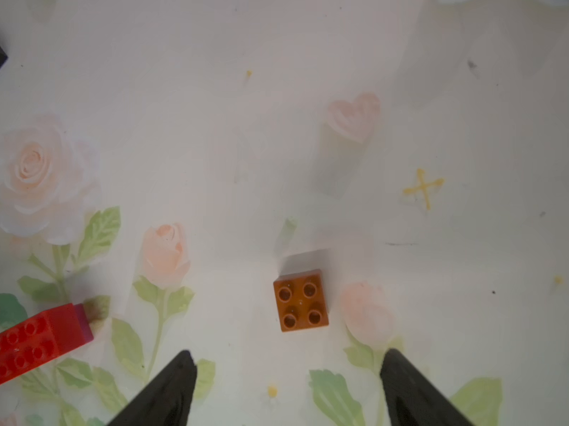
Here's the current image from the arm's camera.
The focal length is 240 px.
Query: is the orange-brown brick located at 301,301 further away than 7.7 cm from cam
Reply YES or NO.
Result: YES
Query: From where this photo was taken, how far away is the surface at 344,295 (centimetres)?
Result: Around 16.8 cm
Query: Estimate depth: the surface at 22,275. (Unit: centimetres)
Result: Around 21.8 cm
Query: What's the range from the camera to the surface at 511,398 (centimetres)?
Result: Around 14.6 cm
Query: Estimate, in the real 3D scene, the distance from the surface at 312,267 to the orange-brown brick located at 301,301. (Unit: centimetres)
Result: Around 2.7 cm
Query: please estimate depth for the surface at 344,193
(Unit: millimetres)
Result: Around 171 mm
